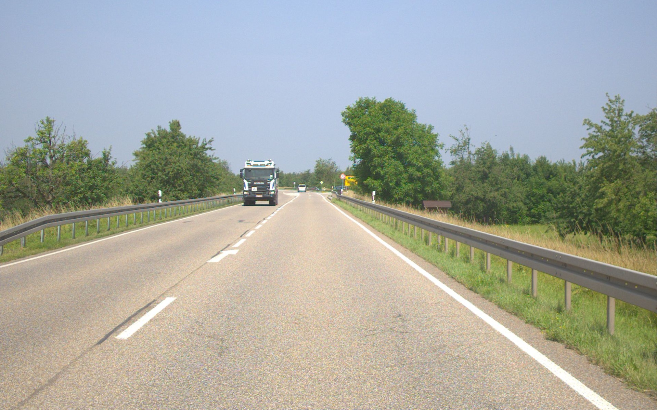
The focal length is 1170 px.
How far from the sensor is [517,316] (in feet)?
45.1

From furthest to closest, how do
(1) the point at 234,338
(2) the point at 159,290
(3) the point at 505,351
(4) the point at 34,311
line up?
1. (2) the point at 159,290
2. (4) the point at 34,311
3. (1) the point at 234,338
4. (3) the point at 505,351

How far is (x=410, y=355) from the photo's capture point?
34.2ft

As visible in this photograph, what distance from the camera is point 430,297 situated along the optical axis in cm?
1585

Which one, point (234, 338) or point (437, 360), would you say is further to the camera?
point (234, 338)

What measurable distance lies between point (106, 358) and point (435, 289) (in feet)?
25.6

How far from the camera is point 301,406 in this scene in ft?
26.3

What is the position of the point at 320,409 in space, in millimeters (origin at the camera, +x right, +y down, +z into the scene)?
(-36, 1398, 7917)

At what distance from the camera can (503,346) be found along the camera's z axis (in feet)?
36.3

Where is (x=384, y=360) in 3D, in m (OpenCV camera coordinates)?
(0.51, 1.38, 10.22)

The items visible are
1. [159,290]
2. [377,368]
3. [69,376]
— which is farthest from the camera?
[159,290]

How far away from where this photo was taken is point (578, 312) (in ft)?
44.7

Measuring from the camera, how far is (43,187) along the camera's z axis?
5305 centimetres

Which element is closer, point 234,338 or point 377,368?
point 377,368

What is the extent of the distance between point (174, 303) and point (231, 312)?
1.16 metres

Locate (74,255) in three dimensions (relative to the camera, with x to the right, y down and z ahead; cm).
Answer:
(-542, 116, 2521)

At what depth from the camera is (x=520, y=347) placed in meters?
11.1

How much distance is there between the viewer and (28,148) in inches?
2078

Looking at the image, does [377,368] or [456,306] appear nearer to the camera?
[377,368]

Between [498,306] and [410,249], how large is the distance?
12.4 metres

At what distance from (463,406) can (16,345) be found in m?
4.77

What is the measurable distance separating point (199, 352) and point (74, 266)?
1182 centimetres

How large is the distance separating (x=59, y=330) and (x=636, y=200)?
202 ft
